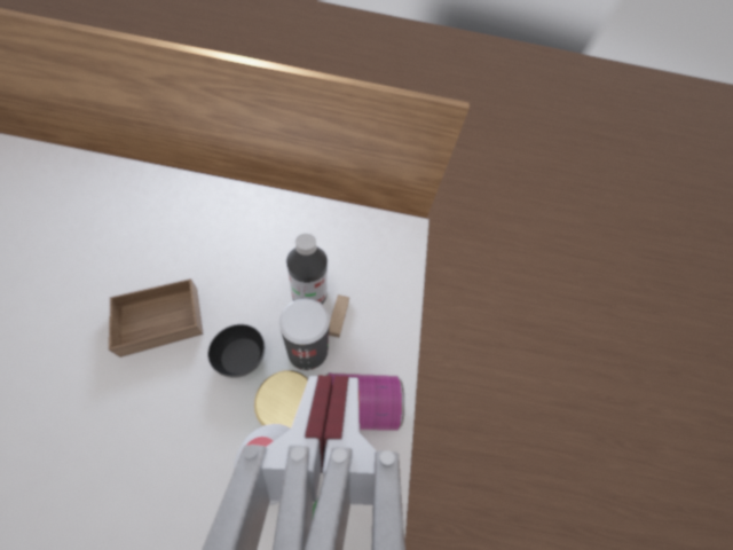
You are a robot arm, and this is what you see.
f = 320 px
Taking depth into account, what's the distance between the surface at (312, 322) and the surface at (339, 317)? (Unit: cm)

Approximately 12.7 cm

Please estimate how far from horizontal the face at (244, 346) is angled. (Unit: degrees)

Approximately 0°

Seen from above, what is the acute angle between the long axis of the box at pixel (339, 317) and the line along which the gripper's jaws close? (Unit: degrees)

Approximately 81°

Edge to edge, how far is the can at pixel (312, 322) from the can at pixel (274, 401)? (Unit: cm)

Approximately 1.0 cm

